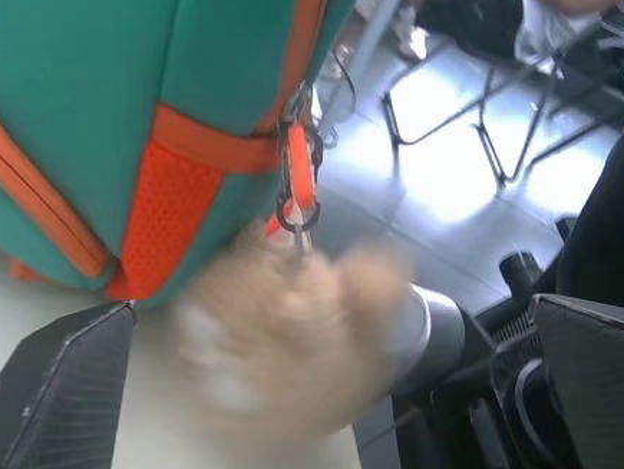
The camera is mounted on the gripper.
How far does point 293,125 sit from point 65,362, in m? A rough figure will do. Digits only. 0.12
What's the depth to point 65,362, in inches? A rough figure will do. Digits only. 3
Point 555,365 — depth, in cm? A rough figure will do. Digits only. 10
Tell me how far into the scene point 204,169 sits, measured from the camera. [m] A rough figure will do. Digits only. 0.18
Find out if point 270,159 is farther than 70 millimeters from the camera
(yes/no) Yes.
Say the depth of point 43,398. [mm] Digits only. 62
